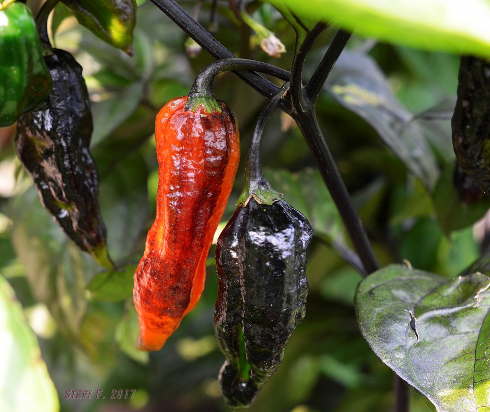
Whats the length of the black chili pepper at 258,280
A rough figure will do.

approximately 7 centimetres

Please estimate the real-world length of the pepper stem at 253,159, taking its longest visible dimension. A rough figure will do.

approximately 3 centimetres

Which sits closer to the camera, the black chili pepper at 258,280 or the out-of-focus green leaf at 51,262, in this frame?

the black chili pepper

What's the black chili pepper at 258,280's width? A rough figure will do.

approximately 2 centimetres

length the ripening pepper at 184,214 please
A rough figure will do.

approximately 6 centimetres

